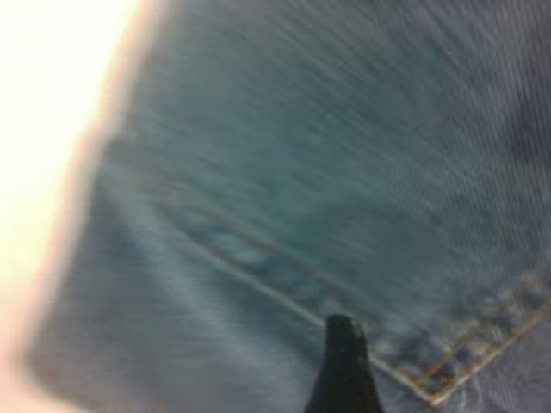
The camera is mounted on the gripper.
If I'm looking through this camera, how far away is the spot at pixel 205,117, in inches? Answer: Around 5.9 in.
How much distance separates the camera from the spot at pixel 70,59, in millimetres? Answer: Around 145 mm.
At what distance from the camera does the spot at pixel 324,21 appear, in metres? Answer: Around 0.135 m.
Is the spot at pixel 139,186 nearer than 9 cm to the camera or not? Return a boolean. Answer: False
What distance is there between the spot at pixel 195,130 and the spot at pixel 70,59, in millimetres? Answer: Around 38 mm.
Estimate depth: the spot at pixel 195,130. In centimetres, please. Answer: Around 15.3 cm.
